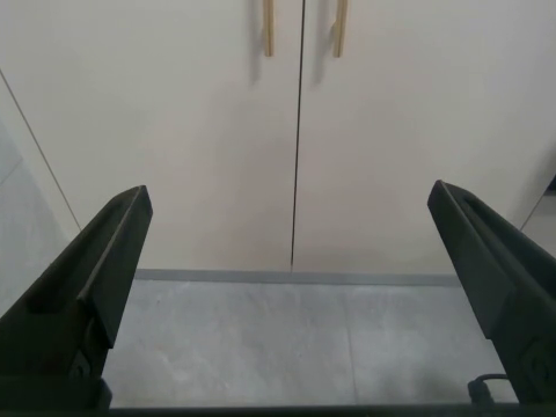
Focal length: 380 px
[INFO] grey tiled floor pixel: (242, 336)
